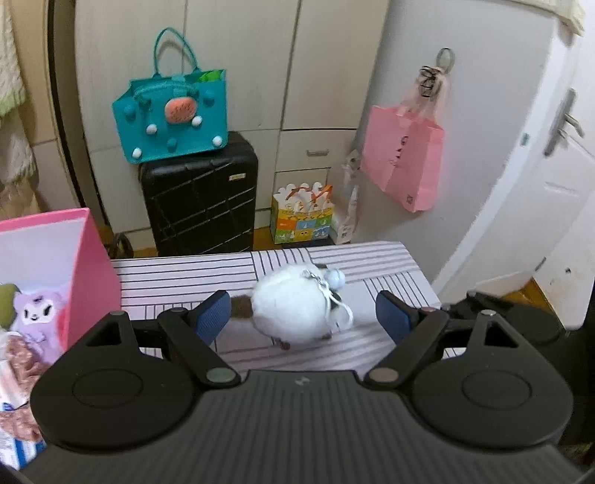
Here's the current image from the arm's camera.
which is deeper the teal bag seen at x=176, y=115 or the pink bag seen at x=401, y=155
pink bag

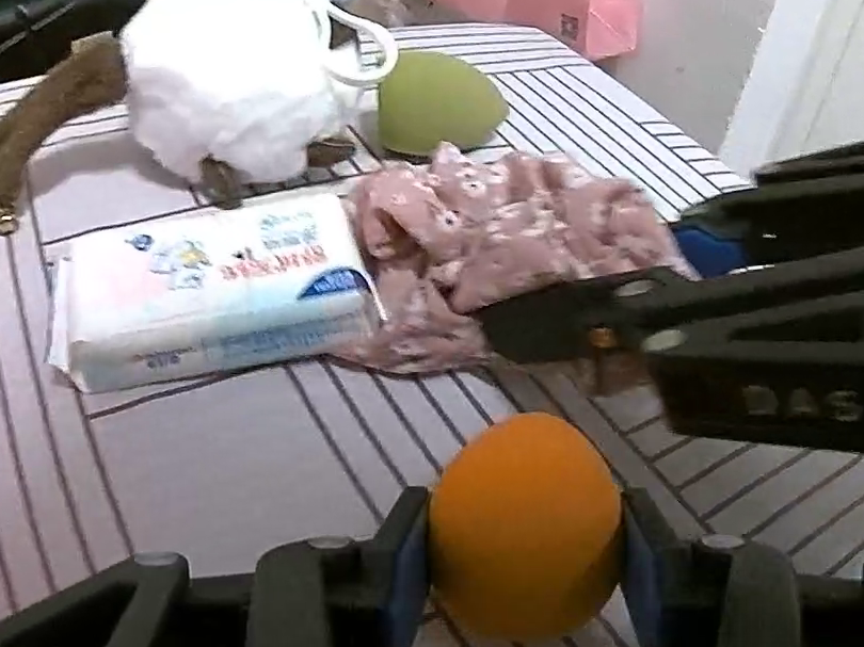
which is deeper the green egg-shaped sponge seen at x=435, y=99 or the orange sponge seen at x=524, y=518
green egg-shaped sponge

